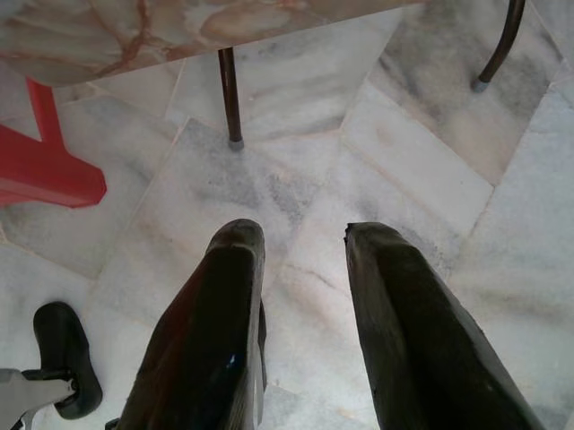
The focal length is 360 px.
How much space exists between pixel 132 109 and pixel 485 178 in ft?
2.218

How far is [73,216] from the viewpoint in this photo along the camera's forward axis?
0.640m

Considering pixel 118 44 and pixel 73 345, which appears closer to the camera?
pixel 118 44

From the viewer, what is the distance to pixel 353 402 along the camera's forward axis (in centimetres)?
64.2

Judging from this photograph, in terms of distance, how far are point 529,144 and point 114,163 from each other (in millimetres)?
789

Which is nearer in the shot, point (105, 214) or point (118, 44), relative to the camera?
point (118, 44)

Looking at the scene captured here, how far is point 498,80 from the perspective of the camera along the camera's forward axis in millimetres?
699

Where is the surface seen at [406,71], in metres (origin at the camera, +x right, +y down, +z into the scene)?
(0.234, -0.268, 0.690)

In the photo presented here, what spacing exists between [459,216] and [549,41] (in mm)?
396

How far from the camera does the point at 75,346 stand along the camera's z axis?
0.608 m

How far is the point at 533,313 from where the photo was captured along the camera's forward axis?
2.240 feet

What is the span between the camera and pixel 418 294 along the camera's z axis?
0.063m

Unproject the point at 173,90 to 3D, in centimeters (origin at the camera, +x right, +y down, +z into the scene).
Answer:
(-20.5, -22.2, 66.1)

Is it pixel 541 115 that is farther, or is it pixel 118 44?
pixel 541 115

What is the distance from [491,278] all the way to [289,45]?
58.4cm

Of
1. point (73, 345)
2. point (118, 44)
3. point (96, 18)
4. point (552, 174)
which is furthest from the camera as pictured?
point (552, 174)

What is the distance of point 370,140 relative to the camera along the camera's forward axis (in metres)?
0.677

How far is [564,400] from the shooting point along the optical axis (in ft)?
2.235

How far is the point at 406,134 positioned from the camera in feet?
2.238

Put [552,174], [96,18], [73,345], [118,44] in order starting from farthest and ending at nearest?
1. [552,174]
2. [73,345]
3. [118,44]
4. [96,18]

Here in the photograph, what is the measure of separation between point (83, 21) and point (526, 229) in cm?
77.1

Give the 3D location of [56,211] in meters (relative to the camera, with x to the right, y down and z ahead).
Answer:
(-0.406, 0.003, 0.639)

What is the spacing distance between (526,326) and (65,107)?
949mm
